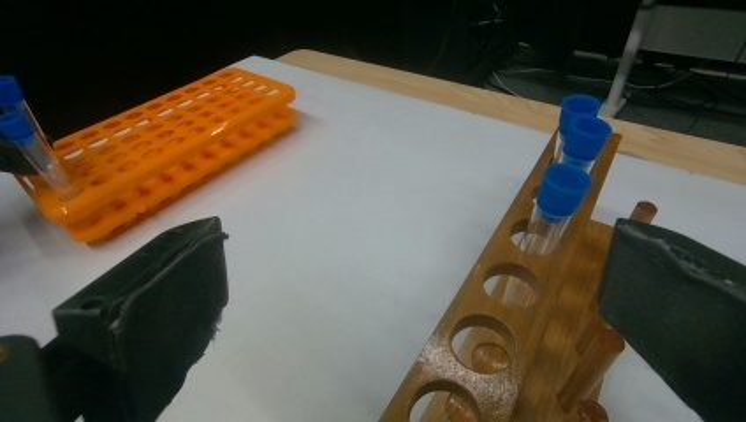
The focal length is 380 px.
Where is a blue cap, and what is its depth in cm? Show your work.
Position in the image: (565, 183)
Edge pixels: (554, 215), (572, 165)
Apparent size = sqrt((572 - 554)**2 + (215 - 165)**2) = 53 px
Actual size ~ 2.0 cm
Distance = focal length * actual size / apparent size = 380 * 2.0 / 53 = 14.3 cm
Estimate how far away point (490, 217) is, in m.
0.302
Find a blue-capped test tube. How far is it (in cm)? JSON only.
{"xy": [27, 136], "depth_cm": 25.6}
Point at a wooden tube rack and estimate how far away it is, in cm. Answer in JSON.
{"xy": [516, 377], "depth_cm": 12.7}
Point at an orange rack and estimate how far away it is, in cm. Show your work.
Position in the image: (143, 155)
Edge pixels: (42, 212), (272, 79)
Apparent size = sqrt((272 - 42)**2 + (212 - 79)**2) = 266 px
Actual size ~ 24.2 cm
Distance = focal length * actual size / apparent size = 380 * 24.2 / 266 = 34.6 cm
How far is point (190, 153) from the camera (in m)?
0.340
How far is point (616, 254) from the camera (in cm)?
8.0
